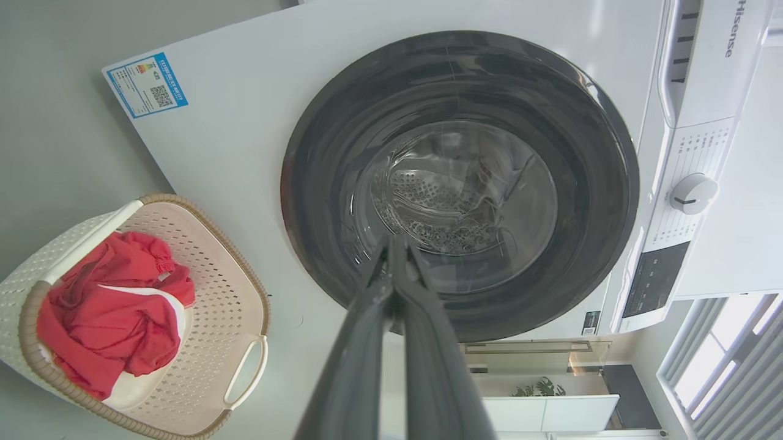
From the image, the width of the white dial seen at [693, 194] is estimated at five centimetres.
